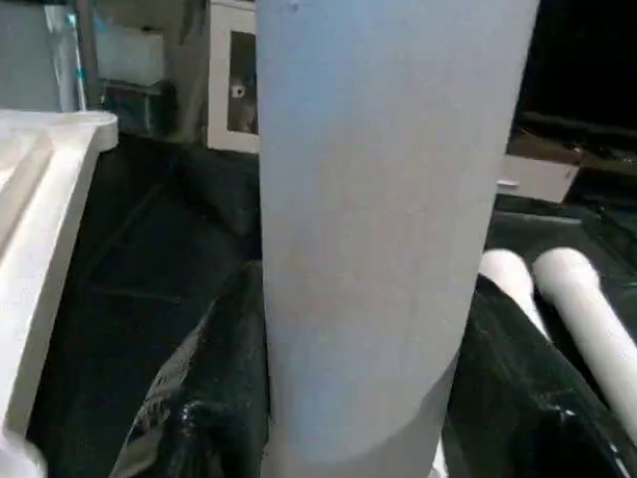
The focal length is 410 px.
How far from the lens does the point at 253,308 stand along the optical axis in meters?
0.08

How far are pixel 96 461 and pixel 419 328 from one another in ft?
0.69

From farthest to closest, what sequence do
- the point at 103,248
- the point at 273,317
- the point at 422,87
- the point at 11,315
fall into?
1. the point at 103,248
2. the point at 11,315
3. the point at 273,317
4. the point at 422,87

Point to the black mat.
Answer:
(165, 244)

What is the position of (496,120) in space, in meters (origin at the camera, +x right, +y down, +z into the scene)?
(0.025, -0.017, 0.059)

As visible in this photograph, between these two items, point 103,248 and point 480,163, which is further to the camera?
point 103,248

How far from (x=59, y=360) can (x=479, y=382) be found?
263 millimetres

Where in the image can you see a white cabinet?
(232, 78)

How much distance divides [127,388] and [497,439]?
23.2 cm

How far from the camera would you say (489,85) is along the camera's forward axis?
5.6 cm

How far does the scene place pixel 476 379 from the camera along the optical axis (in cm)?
7.5

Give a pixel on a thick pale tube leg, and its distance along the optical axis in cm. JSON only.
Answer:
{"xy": [388, 223], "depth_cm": 6.0}

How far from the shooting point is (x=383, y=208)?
0.194 feet

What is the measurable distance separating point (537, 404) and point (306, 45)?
0.199 ft

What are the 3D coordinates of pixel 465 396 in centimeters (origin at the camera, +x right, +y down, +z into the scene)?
(2.8, 3.1, 8.0)

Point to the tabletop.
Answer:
[34, 244]

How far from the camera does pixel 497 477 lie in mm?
69

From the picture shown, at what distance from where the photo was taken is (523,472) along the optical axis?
0.207 feet

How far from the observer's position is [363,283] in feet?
0.21

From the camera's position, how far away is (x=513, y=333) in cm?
7.3

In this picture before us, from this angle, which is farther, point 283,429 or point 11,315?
point 11,315
